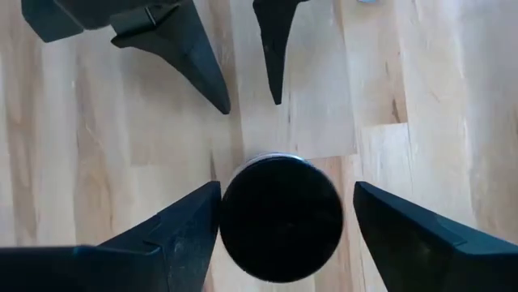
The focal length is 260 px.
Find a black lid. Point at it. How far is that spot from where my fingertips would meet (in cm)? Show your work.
Where the fingertips would meet: at (288, 192), depth ≈ 10.9 cm
Black lid: at (282, 218), depth ≈ 10.9 cm
Forward = object depth - fingertip depth = 10.9 - 10.9 = 0.0 cm
Right of the fingertips ≈ -0.3 cm
Down from the fingertips ≈ 1.1 cm
Straight-line distance = sqrt(forward^2 + right^2 + down^2) = sqrt(0.0^2 + (-0.3)^2 + 1.1^2) = 1.1 cm
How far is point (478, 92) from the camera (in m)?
0.208
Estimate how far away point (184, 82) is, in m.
0.202
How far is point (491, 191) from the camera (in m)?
0.207
